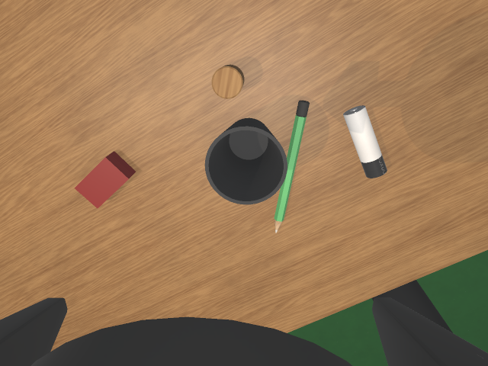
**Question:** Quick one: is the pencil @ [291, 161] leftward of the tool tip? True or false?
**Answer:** false

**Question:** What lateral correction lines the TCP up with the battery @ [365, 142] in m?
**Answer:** The left-right offset of the battery @ [365, 142] with respect to the end effector is 0.123 m to the right.

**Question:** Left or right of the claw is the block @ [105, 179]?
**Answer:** Relative to the gripper, the block @ [105, 179] is on the left.

